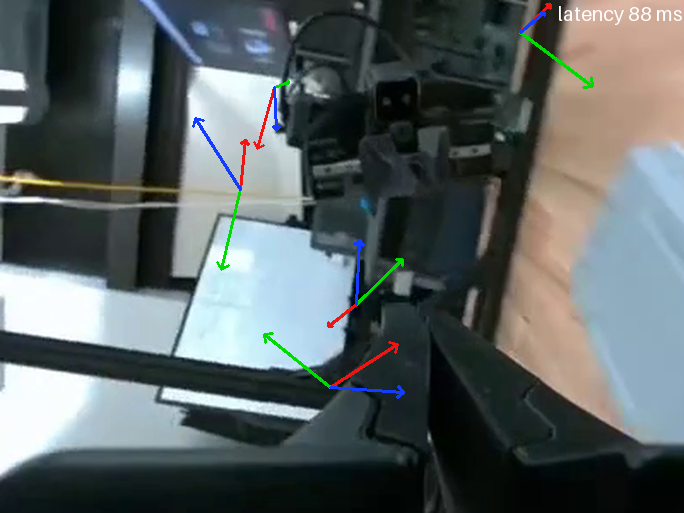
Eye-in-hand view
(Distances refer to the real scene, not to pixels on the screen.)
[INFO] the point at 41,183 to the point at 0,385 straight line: 1257 mm
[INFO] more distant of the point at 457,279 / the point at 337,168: The point at 457,279
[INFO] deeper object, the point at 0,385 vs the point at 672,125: The point at 0,385
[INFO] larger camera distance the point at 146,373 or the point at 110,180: The point at 110,180
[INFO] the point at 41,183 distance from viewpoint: 3420 mm
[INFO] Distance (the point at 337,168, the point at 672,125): 274 mm
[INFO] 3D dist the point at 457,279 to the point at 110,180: 3110 mm
